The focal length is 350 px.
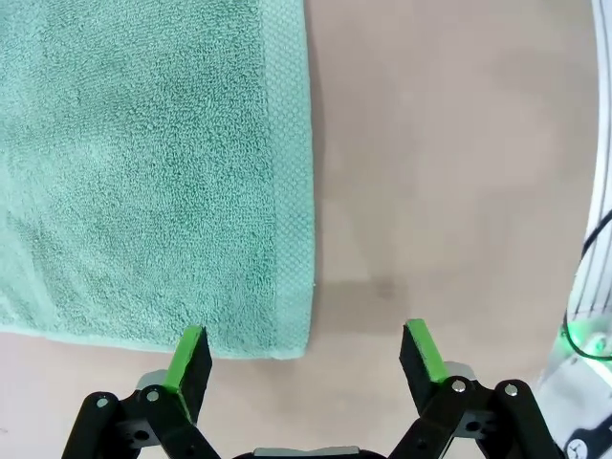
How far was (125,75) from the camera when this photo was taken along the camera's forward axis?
0.410ft

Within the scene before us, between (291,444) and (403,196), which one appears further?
(291,444)

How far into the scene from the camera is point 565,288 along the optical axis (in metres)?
0.158

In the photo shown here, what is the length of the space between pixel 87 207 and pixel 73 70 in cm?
6.7

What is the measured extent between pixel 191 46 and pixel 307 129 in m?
0.060

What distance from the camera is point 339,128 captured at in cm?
13.4

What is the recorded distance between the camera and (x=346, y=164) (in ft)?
0.455

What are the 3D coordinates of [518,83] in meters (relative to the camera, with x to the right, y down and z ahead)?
(0.096, -0.068, 0.124)

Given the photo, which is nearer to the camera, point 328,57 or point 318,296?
point 328,57

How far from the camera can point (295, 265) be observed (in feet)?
0.502

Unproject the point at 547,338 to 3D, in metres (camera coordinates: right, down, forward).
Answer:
(0.149, 0.062, 0.170)

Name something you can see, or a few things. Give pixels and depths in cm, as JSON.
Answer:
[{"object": "towel", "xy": [143, 163], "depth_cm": 13.8}]

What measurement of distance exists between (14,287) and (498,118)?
282 millimetres

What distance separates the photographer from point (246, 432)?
0.193m

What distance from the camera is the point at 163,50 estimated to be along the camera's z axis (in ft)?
0.399

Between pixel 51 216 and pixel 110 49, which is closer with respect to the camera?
pixel 110 49

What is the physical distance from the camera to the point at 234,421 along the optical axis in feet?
0.622
